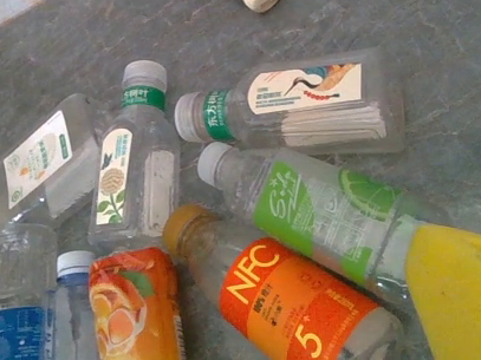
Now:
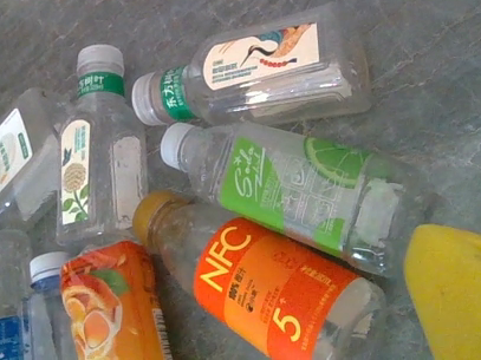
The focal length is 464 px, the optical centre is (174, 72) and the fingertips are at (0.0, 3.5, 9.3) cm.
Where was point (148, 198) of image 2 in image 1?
[179, 210]
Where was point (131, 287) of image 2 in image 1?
[156, 291]
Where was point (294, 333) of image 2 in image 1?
[314, 350]
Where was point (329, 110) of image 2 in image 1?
[363, 147]
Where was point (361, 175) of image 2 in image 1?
[391, 210]
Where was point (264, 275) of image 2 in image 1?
[290, 293]
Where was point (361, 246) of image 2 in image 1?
[386, 276]
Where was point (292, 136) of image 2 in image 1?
[327, 166]
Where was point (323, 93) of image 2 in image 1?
[361, 129]
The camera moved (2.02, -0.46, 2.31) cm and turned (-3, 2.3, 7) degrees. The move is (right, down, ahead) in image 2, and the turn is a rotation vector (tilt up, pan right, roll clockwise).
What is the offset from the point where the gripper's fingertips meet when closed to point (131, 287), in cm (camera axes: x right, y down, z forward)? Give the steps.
Same point in image 1: (156, 291)
Lens distortion: small
Corrected for the turn = (156, 291) rotated by (3, -2.3, -7) degrees = (163, 264)
Disparity in x = 163 - 131 = 32 px
Pixels from centre = 163 - 174 = -11 px
Depth = (focal length * move right - pixels from centre * move ahead) / disparity = (464 * 2.02 - (-11) * 2.31) / 32 = (937.28 - (-25.41)) / 32 = 962.69 / 32 = 30.1 cm
Right of the camera ≈ -2.8 cm
Down from the camera ≈ 14.1 cm
From the fingertips = (right, down, depth) - fingertips = (-2.8, 14.1, 30.1) - (0.0, 3.5, 9.3) = (-2.8, 10.6, 20.8) cm
Between the fingers? no
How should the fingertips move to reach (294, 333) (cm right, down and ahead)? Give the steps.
Same point in image 1: (314, 350)
Lens distortion: small
Corrected for the turn = (314, 350) rotated by (3, -2.3, -7) degrees = (320, 298)
Disparity in y = 298 - 333 = -35 px
Pixels from centre = 298 - 72 = 226 px
Depth = (focal length * move down - pixels from centre * move ahead) / disparity = (464 * (-0.46) - 226 * 2.31) / (-35) = (-213.44 - 522.06) / (-35) = -735.5 / (-35) = 21.0 cm
Right of the camera ≈ 5.5 cm
Down from the camera ≈ 12.0 cm
From the fingertips = (right, down, depth) - fingertips = (5.5, 12.0, 21.0) - (0.0, 3.5, 9.3) = (5.5, 8.5, 11.7) cm
Between the fingers? no
